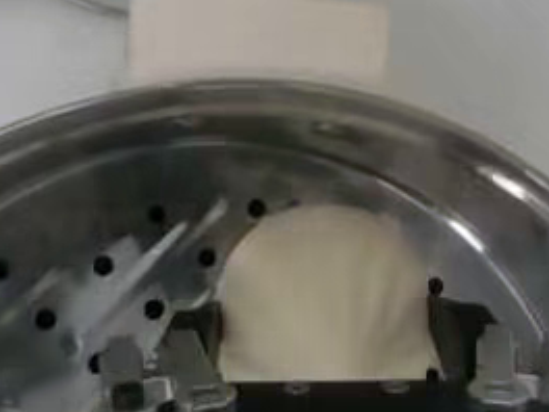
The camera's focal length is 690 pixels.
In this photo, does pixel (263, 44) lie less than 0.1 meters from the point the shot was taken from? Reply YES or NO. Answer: NO
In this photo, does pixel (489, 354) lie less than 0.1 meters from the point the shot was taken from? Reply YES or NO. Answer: NO
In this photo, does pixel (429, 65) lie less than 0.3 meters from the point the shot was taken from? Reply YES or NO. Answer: NO
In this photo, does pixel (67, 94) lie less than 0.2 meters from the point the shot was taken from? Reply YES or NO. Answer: NO
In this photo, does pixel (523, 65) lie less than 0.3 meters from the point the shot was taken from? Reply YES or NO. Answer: NO
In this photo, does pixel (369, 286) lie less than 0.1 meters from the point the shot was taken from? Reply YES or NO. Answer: NO
